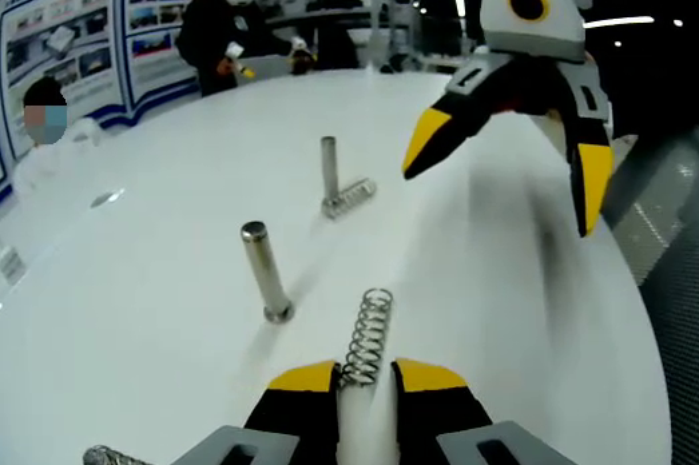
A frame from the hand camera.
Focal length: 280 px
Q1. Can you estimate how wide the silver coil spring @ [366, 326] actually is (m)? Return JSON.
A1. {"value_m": 0.017}

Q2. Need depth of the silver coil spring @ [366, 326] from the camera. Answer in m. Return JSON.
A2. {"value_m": 0.140}

